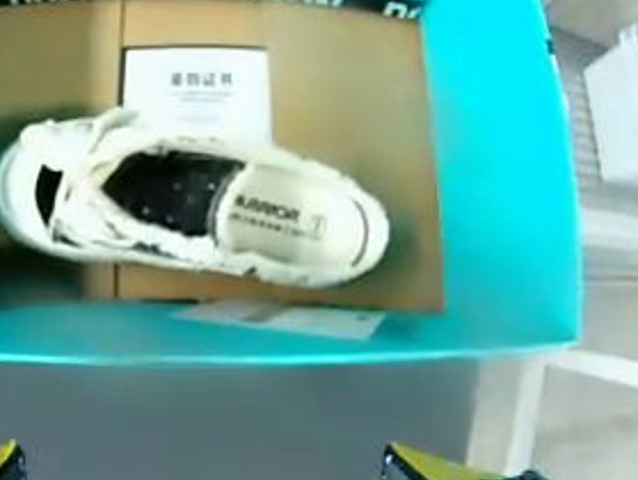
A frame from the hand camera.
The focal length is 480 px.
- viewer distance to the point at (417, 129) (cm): 38
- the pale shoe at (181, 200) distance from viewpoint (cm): 27
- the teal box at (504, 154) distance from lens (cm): 30
